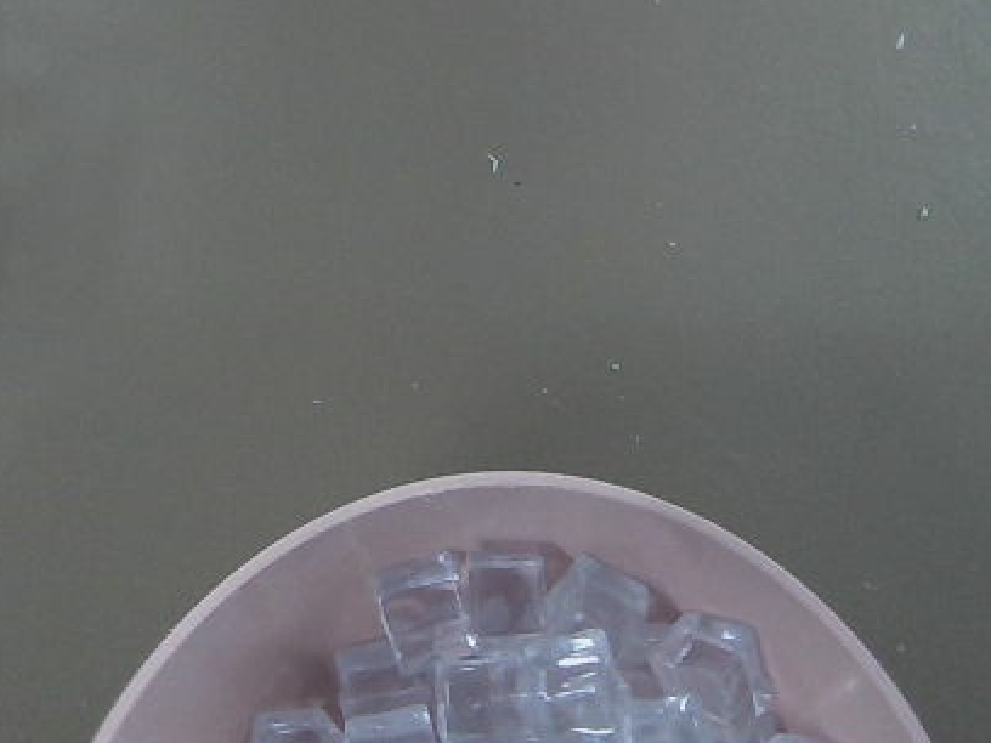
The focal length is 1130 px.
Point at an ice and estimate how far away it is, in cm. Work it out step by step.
Position in the image: (416, 591)
Endpoints: (412, 561), (438, 652)
Span in pixels = √((438 - 412)² + (652 - 561)²) = 95 px
Physical span ≈ 2.4 cm
Distance from the camera = focal length × physical span / span in pixels = 1130 × 2.4 / 95 = 28.5 cm
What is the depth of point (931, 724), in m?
0.338
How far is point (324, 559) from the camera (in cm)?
27.2
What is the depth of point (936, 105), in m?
0.422
